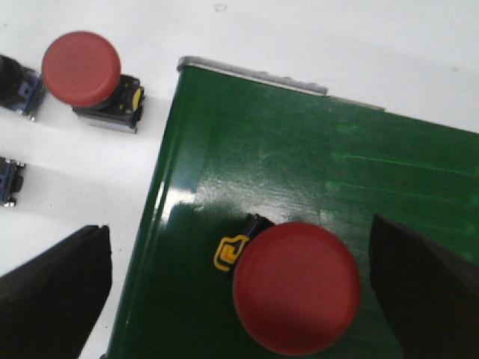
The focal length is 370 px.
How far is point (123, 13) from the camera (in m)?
0.27
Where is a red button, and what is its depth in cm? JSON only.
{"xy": [296, 287], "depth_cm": 12.5}
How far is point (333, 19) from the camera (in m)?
0.28
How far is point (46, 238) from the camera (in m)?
0.24
